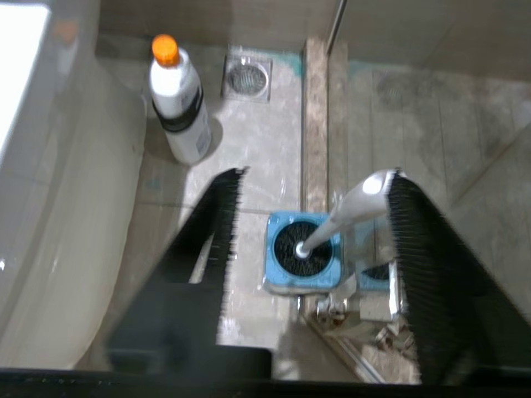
So the gripper opens to 7.4 cm. Is the floor drain at (248, 69) too wide for it? yes
Relative to the blue holder at (282, 282), is the floor drain at (248, 69) up or down in the image? up
Which side of the image should the toilet bowl at (37, 119) move toward to become horizontally centred? right
Is the orange cap at (165, 48) positioned on the right or on the left of the floor drain at (248, 69), as seen in the image? left
camera-relative depth of the floor drain at (248, 69) versus the white bottle at (175, 82): farther or closer? farther
